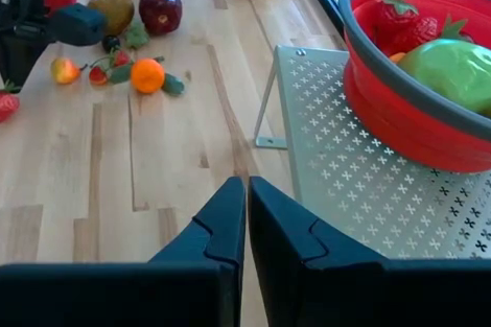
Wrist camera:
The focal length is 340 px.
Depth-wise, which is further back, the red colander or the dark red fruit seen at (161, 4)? dark red fruit
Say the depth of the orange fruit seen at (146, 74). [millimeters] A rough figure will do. 426
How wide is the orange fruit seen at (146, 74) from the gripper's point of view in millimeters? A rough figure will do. 42
